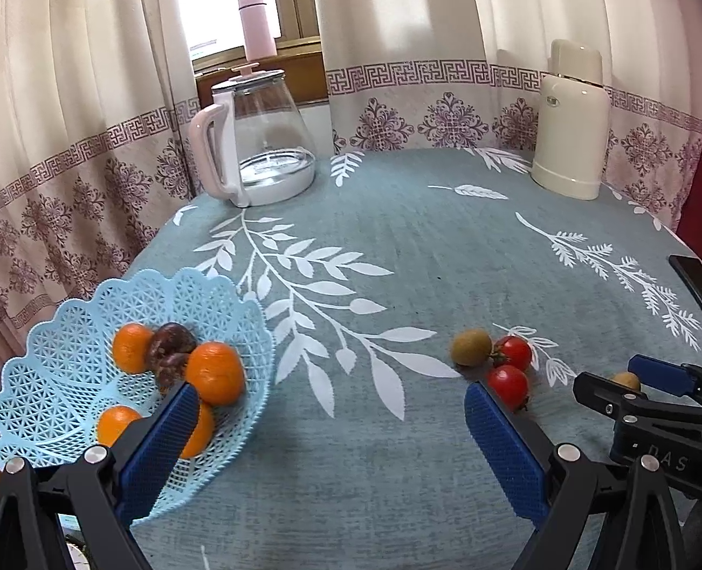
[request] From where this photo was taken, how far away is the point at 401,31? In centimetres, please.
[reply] 50.3 centimetres
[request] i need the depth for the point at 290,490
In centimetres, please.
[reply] 15.5 centimetres
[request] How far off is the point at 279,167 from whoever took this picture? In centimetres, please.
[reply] 47.7 centimetres
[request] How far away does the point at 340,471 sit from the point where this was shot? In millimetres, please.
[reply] 164 millimetres
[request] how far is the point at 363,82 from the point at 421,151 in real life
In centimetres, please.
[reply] 17.4 centimetres
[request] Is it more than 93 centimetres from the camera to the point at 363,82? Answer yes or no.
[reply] no
